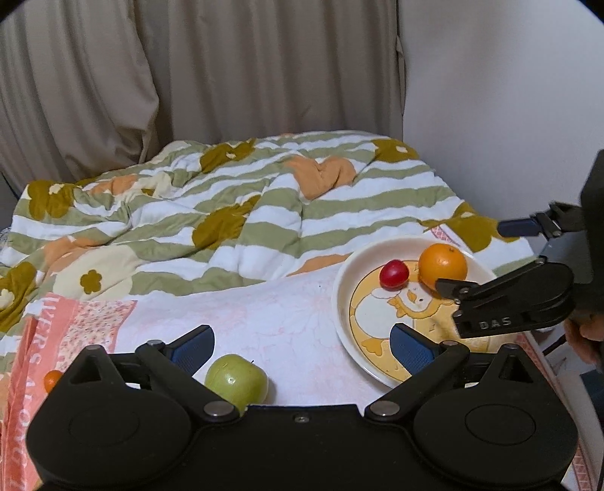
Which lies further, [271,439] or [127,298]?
[127,298]

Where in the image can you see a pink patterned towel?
[75, 320]

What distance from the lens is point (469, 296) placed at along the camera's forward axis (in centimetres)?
17.2

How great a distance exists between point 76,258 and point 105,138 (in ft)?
2.281

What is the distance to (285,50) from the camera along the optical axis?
966 millimetres

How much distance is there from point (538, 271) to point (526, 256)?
45.5 centimetres

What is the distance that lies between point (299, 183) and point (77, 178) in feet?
3.703

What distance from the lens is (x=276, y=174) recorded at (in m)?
0.854

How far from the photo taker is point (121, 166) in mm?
1071

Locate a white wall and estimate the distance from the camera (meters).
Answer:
(509, 113), 0.573 meters

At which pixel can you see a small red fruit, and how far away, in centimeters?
(394, 274), 29.8 centimeters

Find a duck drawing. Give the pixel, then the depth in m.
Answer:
(380, 316), 0.285 m

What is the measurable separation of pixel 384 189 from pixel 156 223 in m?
0.674

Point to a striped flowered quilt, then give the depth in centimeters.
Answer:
(226,211), 72.6 centimeters

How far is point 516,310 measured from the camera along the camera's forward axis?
0.441 feet

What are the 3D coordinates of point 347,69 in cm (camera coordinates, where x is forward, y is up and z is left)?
(109.6, 92.0, -21.3)

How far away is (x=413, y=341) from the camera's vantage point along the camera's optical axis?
115 millimetres

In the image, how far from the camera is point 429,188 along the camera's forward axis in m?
0.765

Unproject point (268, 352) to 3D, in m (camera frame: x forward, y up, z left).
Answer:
(0.269, -0.088, 0.034)

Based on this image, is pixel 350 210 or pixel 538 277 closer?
pixel 538 277

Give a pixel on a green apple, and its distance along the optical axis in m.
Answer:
(236, 381), 0.205 m

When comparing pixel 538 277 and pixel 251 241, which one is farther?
pixel 251 241

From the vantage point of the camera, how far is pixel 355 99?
1.218m
